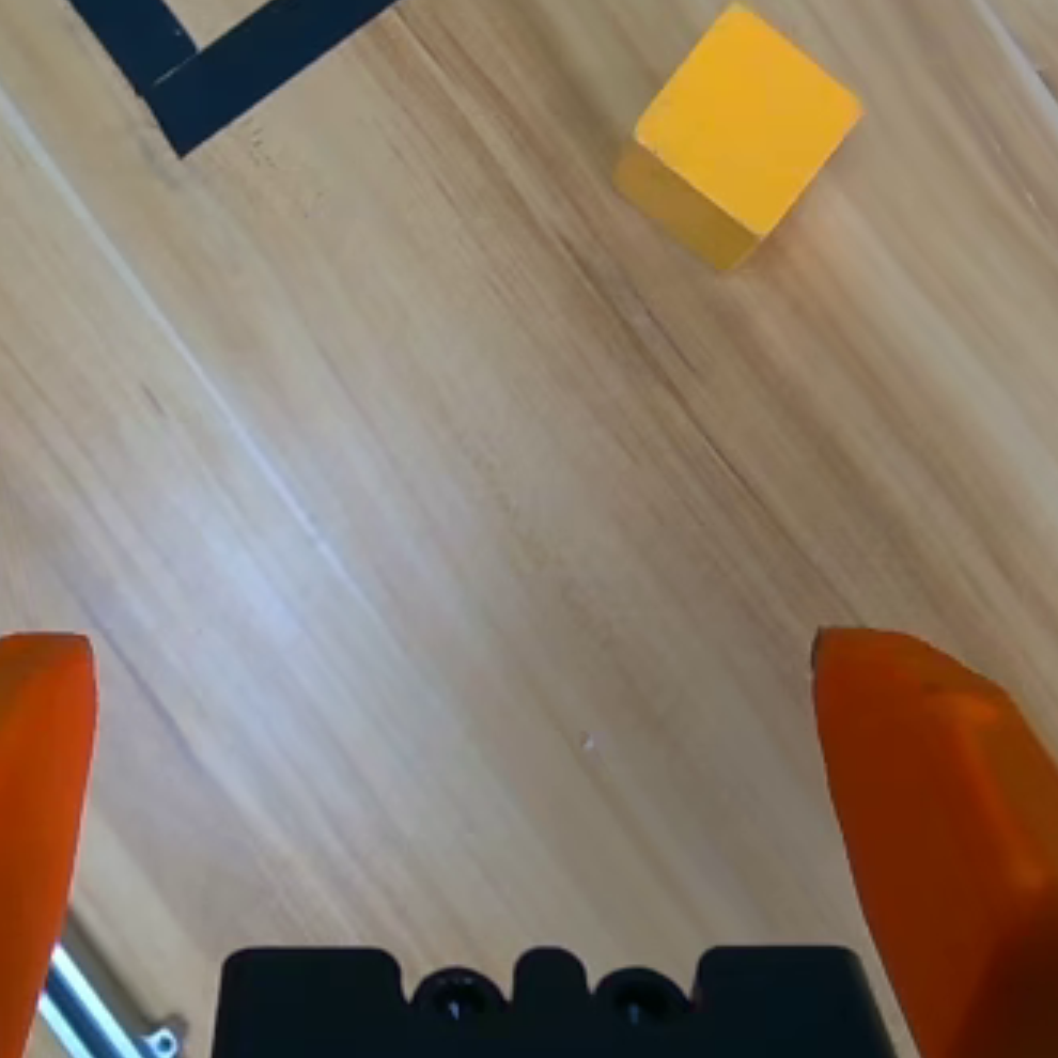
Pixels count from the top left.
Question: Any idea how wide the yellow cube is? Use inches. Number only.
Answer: 2

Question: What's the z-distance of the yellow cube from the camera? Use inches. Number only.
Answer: 11

